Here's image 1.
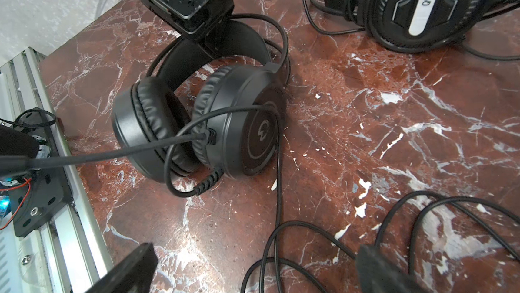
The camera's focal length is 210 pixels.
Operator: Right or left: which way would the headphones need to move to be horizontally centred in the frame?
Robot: right
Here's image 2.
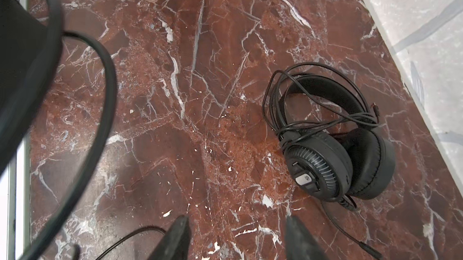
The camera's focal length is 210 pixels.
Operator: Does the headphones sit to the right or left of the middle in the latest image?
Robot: right
